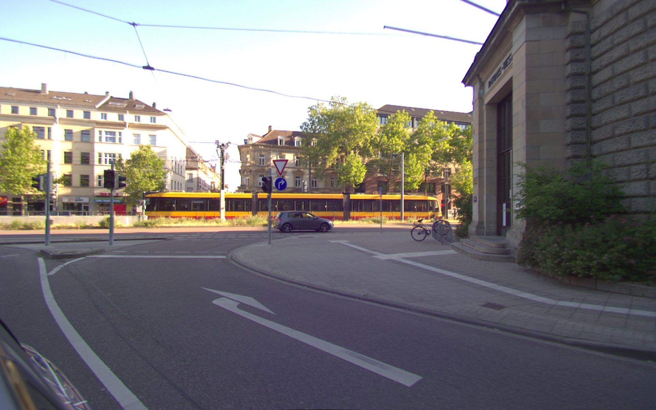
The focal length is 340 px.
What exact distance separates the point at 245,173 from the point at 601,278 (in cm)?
5961

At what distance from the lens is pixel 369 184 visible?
6824 centimetres

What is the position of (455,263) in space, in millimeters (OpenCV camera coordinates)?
(3669, 1602, 9448)

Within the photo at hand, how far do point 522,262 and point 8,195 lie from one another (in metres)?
65.9

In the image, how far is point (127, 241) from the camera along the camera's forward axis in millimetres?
16463

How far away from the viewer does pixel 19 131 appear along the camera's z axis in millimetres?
50668

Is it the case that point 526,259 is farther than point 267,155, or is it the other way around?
point 267,155

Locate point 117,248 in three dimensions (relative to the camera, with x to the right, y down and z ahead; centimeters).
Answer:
(-811, 173, 1348)

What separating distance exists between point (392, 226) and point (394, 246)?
1743 centimetres

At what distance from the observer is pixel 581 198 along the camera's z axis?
7.49 m

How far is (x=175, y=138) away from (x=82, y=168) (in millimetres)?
15228

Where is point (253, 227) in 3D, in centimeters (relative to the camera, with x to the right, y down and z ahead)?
(-562, 184, 2745)

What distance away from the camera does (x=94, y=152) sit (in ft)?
173

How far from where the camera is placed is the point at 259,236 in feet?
66.5

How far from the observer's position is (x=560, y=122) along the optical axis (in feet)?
29.2

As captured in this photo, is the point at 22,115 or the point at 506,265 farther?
the point at 22,115

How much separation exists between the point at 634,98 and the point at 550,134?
5.77 feet

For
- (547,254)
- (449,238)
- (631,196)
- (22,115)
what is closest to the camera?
(547,254)

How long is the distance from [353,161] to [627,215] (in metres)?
40.1

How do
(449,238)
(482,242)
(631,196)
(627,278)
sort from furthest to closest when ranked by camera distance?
1. (449,238)
2. (482,242)
3. (631,196)
4. (627,278)

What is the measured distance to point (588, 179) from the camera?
6868 millimetres

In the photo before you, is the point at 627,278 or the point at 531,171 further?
the point at 531,171

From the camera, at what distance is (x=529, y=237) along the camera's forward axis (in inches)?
327
